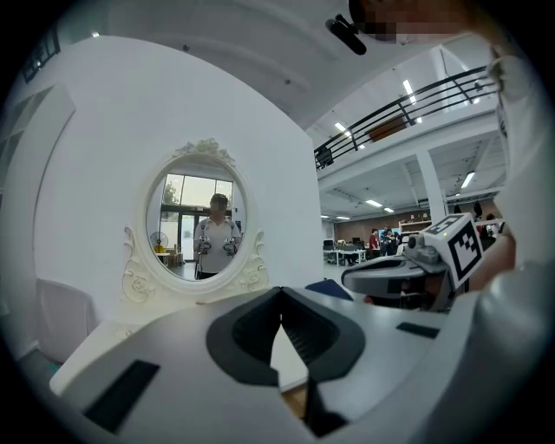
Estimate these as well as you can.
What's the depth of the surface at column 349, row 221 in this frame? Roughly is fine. 542 centimeters
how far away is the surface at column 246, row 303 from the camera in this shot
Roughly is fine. 7 centimeters
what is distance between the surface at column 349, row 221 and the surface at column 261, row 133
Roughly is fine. 575 centimeters
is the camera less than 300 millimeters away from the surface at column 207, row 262 No
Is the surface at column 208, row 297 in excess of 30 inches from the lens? No
